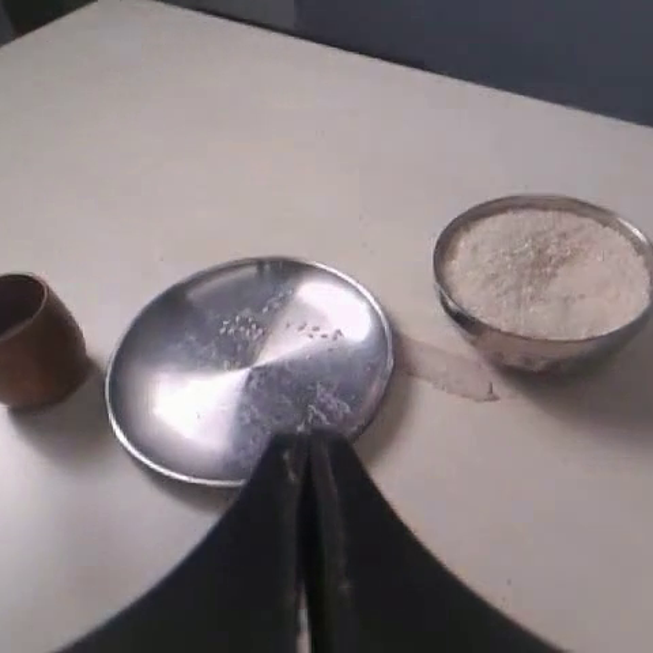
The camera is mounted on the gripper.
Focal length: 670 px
Q: If a curtain were drawn across the photo starting from the left edge, would the cup be hidden before the centre is? Format: JSON
A: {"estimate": "yes"}
Q: When laying out callouts, which side of the cup, right or left, is nearer the gripper? Format: JSON
A: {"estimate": "right"}
